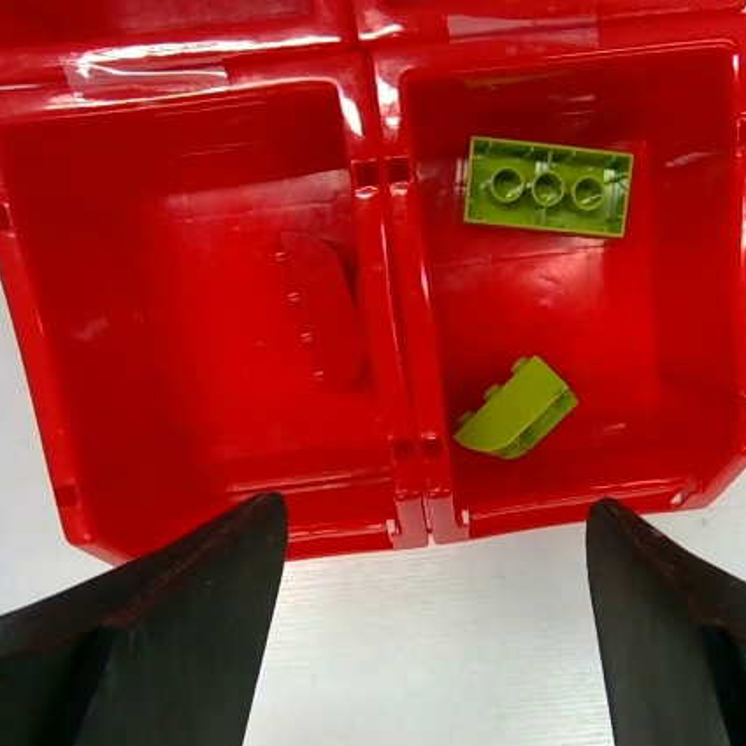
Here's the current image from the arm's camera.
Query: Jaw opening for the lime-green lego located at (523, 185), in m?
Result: Something like 0.031 m.
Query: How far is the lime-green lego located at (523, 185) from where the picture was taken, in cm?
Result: 25.9 cm, roughly.
